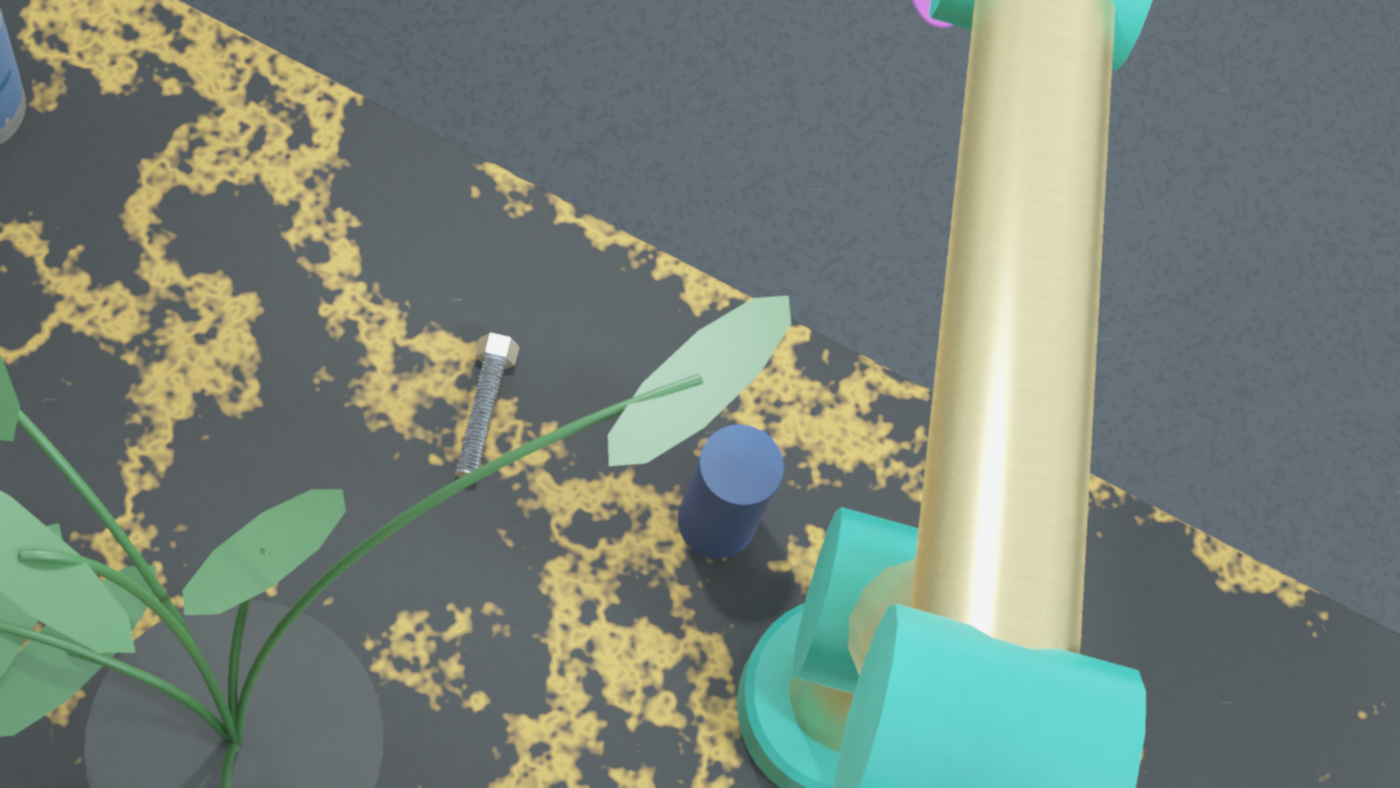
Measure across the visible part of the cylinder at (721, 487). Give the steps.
True size ≈ 3.9 cm
Edges: (693, 473), (765, 509)
Size in pixels = √((765 − 693)² + (509 − 473)²) = 80 px
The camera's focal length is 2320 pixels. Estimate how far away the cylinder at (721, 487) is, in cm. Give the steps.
Depth = focal length × true size / size in pixels = 2320 × 3.9 / 80 = 113.1 cm
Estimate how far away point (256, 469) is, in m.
1.194
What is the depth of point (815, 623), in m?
0.997
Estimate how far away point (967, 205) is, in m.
0.903
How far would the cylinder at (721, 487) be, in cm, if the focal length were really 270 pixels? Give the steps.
Depth = focal length × true size / size in pixels = 270 × 3.9 / 80 = 13.2 cm
